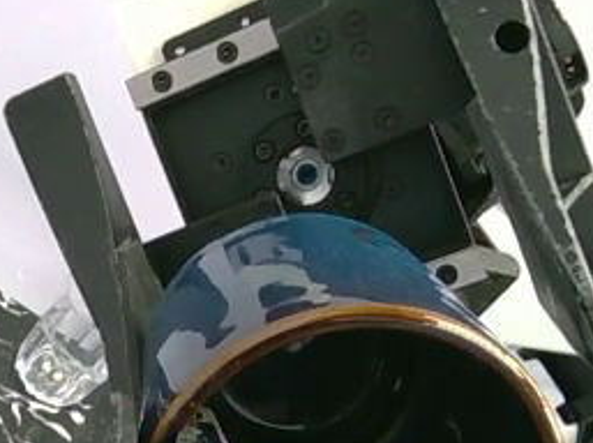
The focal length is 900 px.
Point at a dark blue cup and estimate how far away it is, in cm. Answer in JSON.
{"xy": [381, 418], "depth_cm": 17.6}
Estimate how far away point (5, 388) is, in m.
0.716
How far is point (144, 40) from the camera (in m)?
0.265
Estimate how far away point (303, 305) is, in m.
0.132
